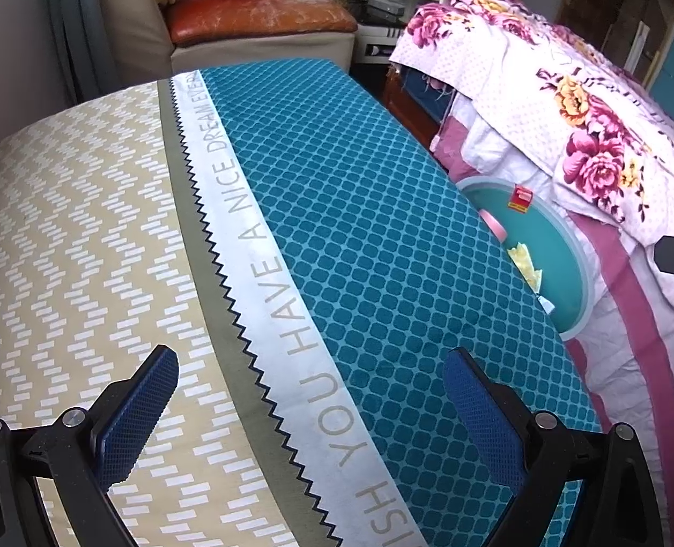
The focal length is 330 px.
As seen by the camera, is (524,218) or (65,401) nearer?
(65,401)

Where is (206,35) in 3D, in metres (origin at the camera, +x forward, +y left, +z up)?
(0.763, 0.386, 0.734)

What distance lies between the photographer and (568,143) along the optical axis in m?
0.401

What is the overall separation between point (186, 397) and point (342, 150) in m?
0.250

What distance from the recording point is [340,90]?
366 millimetres

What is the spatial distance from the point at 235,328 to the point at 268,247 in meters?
0.064

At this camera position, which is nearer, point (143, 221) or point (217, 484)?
point (217, 484)

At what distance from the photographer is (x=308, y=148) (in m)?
0.295

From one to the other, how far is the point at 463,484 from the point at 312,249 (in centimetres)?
18.8

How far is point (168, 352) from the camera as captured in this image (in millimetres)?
100

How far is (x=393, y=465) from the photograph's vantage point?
0.164 meters

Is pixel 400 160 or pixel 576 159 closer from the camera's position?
pixel 400 160

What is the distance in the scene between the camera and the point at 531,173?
1.695ft

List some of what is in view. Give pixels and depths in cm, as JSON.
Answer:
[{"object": "table", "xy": [345, 233], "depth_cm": 24.2}]

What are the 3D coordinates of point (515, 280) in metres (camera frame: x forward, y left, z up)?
(0.246, -0.149, -0.007)

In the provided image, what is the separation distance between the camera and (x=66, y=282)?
0.185 m

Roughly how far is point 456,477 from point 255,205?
0.780 ft

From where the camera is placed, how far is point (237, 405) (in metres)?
0.169
